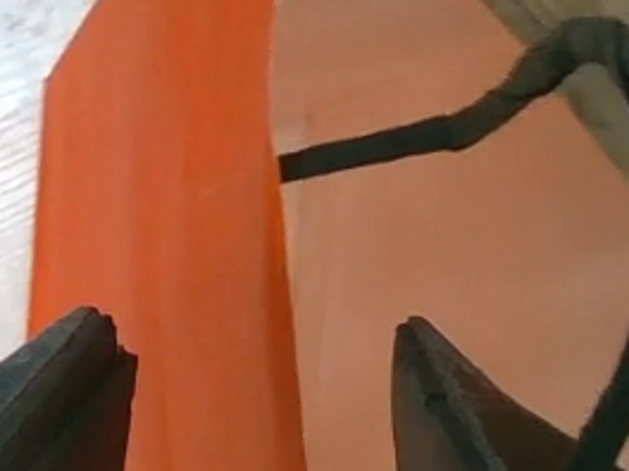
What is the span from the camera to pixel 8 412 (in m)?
0.101

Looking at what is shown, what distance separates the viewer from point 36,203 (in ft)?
1.261

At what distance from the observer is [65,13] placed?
416 mm

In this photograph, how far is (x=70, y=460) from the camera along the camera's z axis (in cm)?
11.4

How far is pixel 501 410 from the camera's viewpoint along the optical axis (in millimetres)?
104

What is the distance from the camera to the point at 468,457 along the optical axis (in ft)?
0.301

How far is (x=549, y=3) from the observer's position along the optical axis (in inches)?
4.47
